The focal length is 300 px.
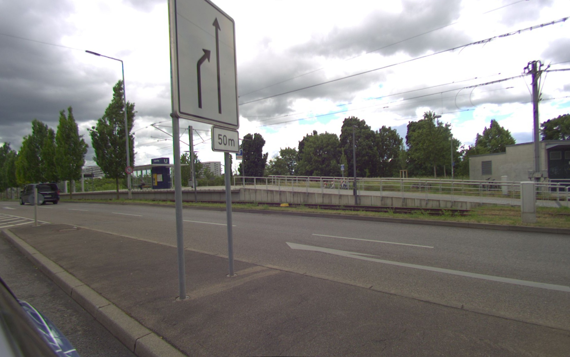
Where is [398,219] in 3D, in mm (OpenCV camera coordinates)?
(3975, 1353, 9945)

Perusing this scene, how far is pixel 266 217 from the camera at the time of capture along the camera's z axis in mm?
11990

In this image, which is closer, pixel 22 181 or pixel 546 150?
pixel 546 150

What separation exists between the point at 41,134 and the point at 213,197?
29.9 meters

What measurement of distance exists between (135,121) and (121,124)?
1321 mm

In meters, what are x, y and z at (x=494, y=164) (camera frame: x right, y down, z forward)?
(19.86, -1.21, 27.55)

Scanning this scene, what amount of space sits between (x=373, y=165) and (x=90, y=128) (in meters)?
36.8

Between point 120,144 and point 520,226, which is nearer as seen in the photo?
point 520,226

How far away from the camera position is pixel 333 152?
4522 centimetres

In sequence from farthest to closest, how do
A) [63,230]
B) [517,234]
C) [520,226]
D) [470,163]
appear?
1. [470,163]
2. [63,230]
3. [520,226]
4. [517,234]

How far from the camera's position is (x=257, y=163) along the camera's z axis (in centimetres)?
5752

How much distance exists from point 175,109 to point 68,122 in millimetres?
36733

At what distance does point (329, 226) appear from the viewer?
9.35 metres

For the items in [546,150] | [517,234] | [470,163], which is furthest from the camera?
[470,163]

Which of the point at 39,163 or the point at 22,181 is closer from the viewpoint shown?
the point at 39,163

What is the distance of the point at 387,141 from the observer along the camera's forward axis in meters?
46.2

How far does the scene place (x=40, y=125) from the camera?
128 feet

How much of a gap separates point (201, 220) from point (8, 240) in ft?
18.4

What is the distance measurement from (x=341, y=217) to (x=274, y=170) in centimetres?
3377

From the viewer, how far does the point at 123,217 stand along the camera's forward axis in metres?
13.6

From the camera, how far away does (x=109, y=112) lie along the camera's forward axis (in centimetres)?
2577

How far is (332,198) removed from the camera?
19.0 m

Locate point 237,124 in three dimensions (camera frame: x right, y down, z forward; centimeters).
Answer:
(-64, -76, 437)
